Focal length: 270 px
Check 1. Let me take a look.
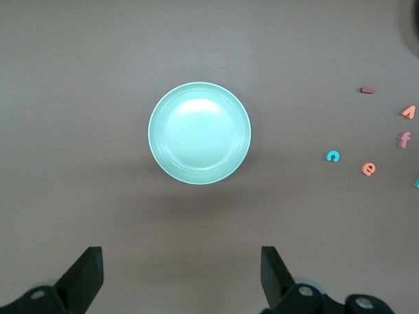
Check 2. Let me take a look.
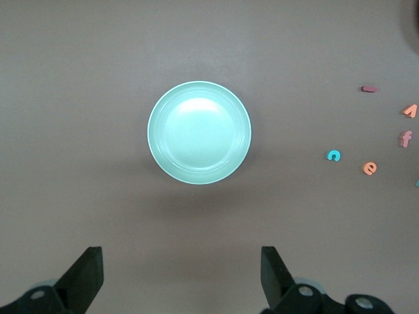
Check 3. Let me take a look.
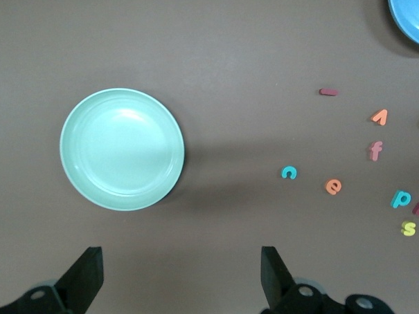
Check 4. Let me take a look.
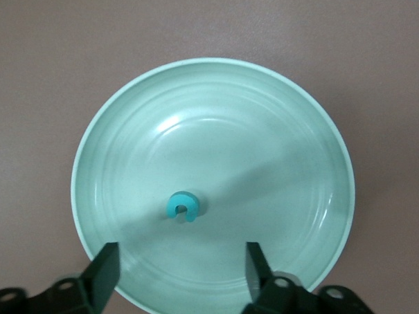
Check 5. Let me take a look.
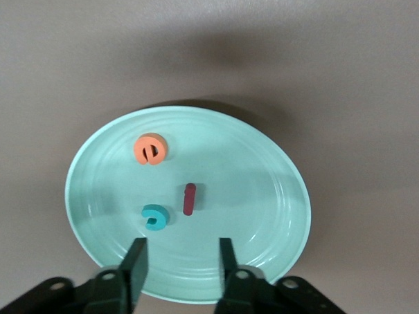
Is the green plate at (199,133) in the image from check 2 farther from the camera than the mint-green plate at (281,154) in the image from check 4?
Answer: Yes
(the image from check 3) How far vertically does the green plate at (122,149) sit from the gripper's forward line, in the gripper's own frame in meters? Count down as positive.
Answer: -0.041
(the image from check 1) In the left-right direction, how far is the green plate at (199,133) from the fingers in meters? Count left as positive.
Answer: -0.009
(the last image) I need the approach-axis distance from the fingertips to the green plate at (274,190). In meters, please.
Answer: 0.050
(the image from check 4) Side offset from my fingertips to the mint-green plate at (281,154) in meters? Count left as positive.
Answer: -0.070
